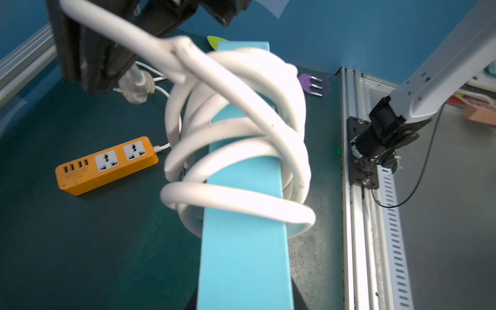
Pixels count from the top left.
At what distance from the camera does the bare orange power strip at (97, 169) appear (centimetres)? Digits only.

30.2

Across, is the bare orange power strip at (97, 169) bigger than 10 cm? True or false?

false

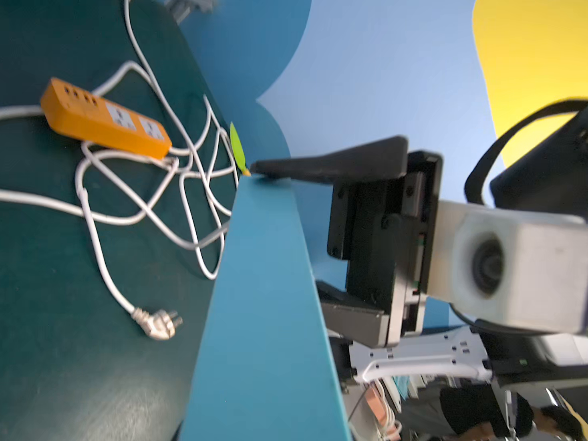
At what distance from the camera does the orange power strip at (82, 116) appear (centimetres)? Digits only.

29.7

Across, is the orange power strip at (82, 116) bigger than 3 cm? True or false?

true

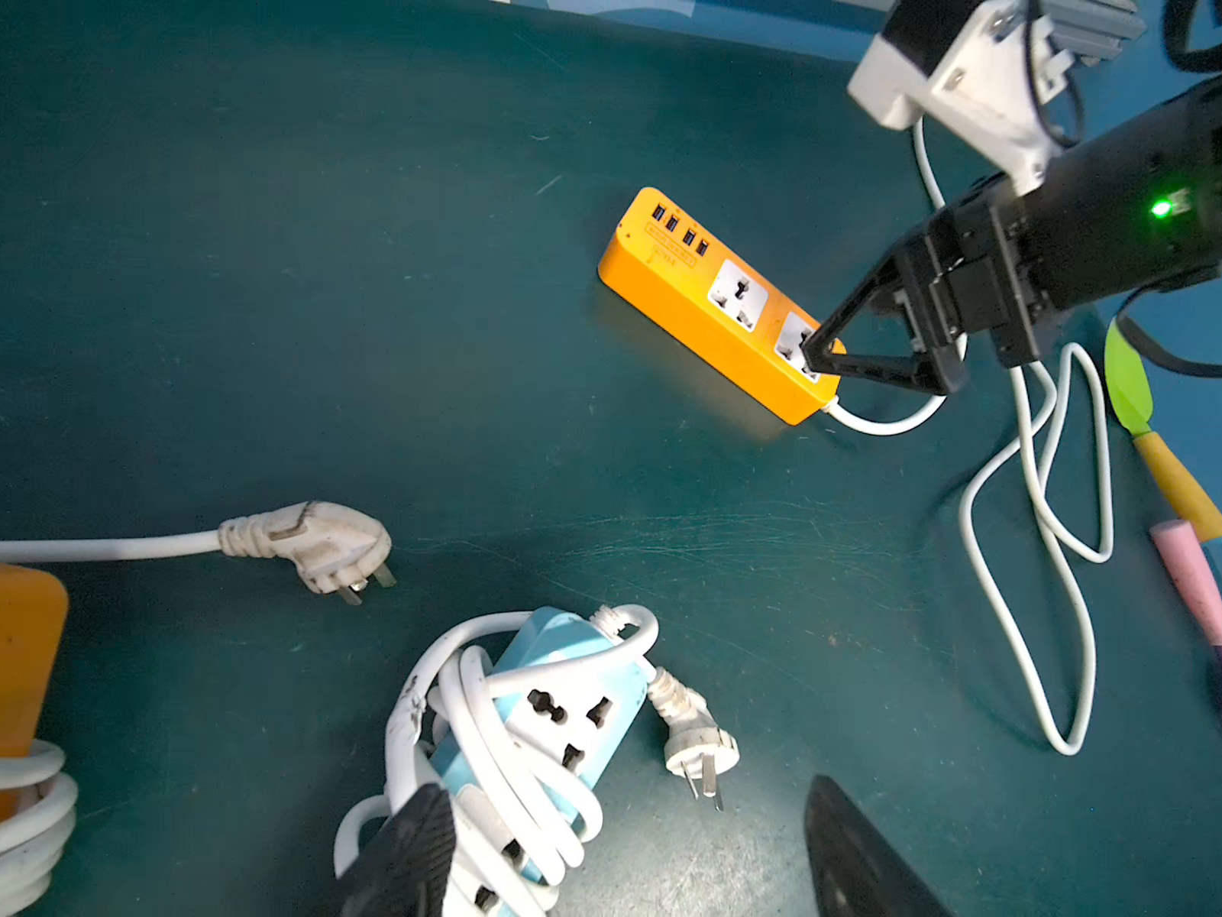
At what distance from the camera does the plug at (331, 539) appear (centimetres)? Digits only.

19.1

